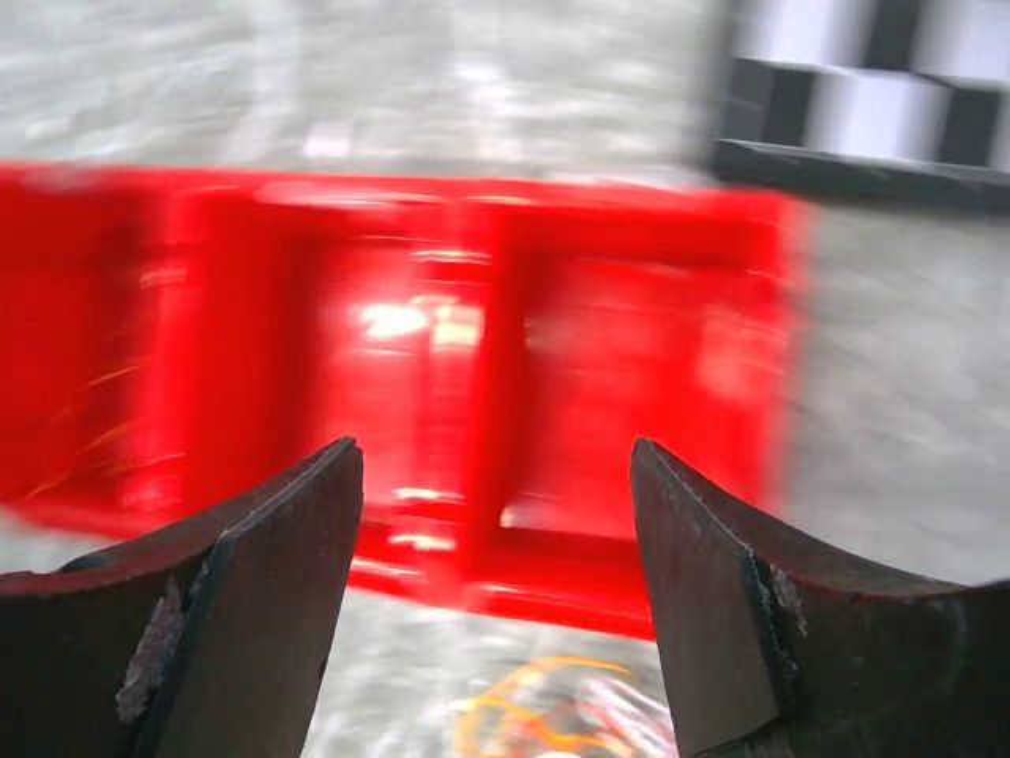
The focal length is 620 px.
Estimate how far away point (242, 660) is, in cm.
8.5
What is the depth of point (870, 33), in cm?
25.5
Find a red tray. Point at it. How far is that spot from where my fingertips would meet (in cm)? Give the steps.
Where the fingertips would meet: at (495, 453), depth ≈ 14.9 cm
Red tray: at (205, 324), depth ≈ 26.1 cm
Ahead = object depth - fingertip depth = 26.1 - 14.9 = 11.2 cm
Right of the fingertips ≈ -12.7 cm
Down from the fingertips ≈ -4.0 cm
Total distance = √(ahead² + right² + down²) = √(11.2² + (-12.7)² + (-4.0)²) = 17.4 cm
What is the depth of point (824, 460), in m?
0.278
